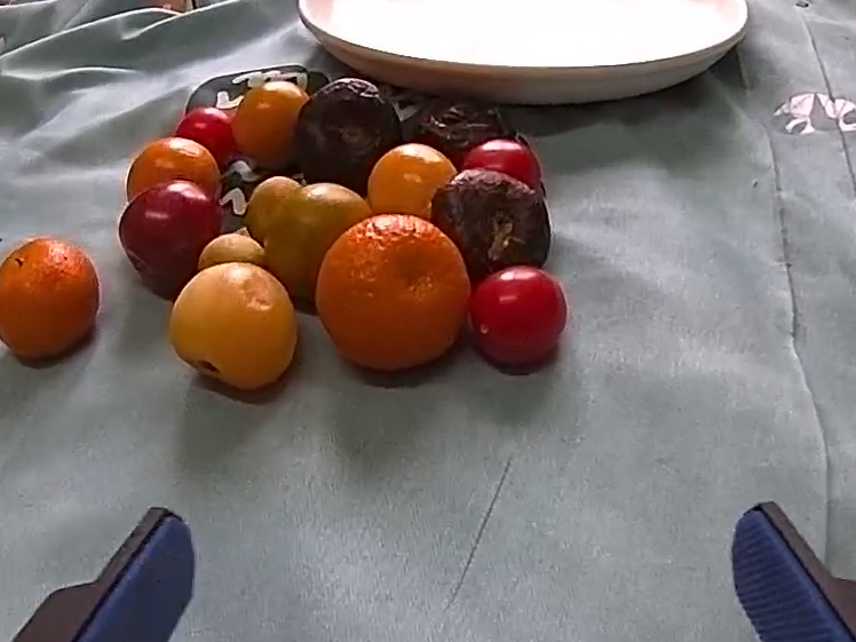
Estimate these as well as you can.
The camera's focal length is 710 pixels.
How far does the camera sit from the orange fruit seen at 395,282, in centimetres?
19.6 centimetres
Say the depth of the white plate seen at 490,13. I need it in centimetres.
39.9 centimetres
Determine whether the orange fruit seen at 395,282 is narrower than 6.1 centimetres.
yes
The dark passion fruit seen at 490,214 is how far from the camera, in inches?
8.9 inches
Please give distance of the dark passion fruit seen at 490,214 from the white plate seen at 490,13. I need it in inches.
9.1 inches
